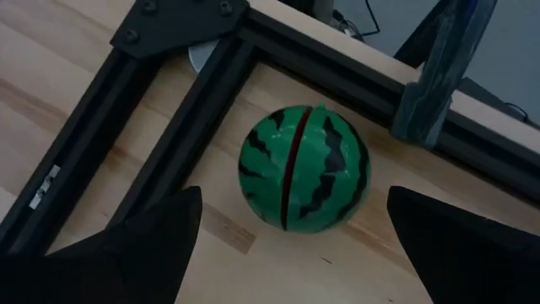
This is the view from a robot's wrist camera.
Could you work out the full three-part move from my fingertips to the green ball?
right by 0.3 cm, up by 1.3 cm, forward by 0.5 cm

